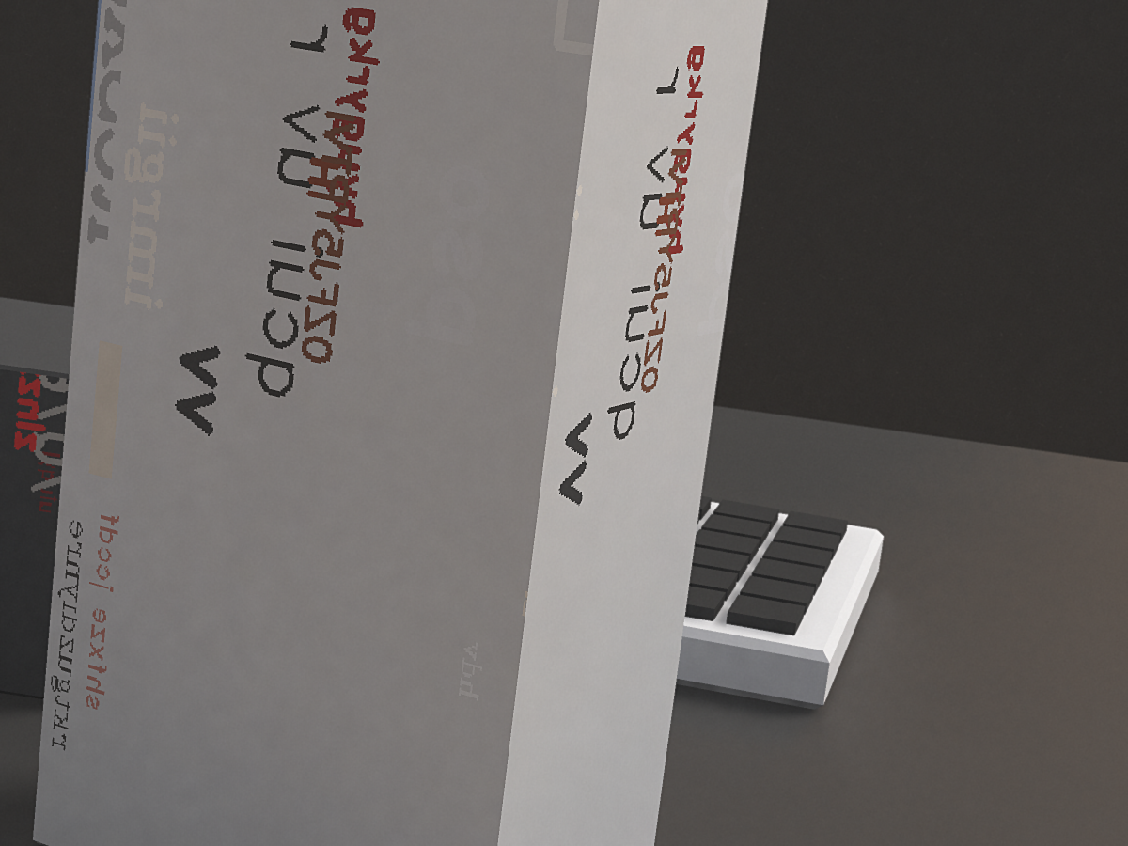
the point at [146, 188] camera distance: 0.385 m
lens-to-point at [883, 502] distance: 0.758 m
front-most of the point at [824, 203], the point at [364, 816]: The point at [364, 816]
